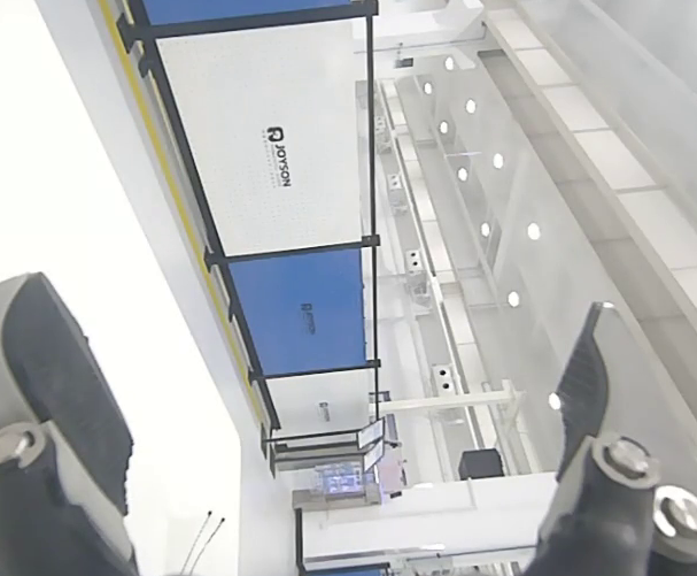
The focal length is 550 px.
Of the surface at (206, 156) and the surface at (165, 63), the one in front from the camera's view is the surface at (165, 63).
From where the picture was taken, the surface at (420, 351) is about 6.1m away.
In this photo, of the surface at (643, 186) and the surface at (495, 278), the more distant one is the surface at (495, 278).
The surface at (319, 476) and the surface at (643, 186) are 3.7m apart.
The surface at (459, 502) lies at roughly 4.5m from the camera.
